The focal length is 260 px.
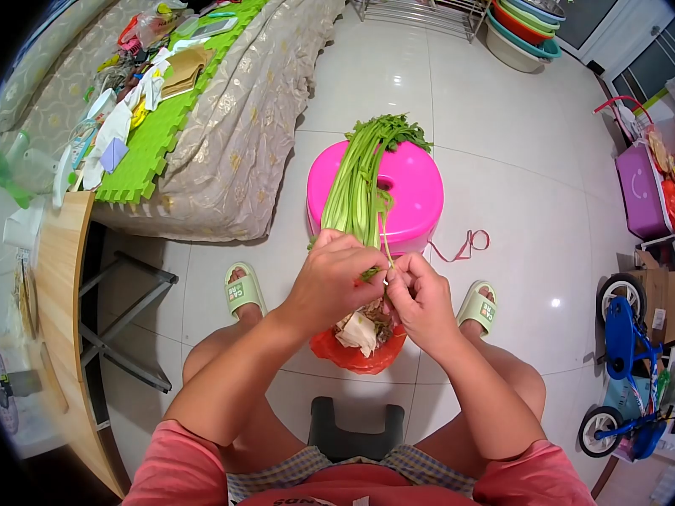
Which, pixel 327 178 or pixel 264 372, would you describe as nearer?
pixel 264 372

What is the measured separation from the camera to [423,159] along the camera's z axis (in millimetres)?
524

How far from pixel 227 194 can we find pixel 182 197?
9.3cm

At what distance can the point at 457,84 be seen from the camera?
1.122 meters

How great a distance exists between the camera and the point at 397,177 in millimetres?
526

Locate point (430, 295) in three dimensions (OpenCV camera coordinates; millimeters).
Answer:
(91, 42, 241)

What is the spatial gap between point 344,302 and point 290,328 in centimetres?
5.9

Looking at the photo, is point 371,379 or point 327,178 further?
point 371,379

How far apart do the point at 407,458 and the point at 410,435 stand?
1.338 ft

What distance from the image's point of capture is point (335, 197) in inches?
19.02

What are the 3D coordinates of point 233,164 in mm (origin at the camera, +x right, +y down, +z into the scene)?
(-208, -172, 463)

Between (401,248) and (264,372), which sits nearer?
(264,372)

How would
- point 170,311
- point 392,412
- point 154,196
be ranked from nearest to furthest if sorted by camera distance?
point 154,196 → point 392,412 → point 170,311

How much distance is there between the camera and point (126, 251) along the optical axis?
0.802 meters

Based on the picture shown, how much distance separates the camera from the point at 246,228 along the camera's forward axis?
59.4 cm

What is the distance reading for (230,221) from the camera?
52.1cm

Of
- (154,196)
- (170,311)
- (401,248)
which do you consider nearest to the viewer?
(154,196)

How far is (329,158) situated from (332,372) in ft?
1.955

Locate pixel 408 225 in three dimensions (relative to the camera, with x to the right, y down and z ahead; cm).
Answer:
(14.3, -5.7, 51.1)

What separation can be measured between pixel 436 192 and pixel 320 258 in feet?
1.239

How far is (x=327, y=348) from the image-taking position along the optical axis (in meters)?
0.569

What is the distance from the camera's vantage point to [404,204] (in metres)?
0.514

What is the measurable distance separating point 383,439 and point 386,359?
245 millimetres
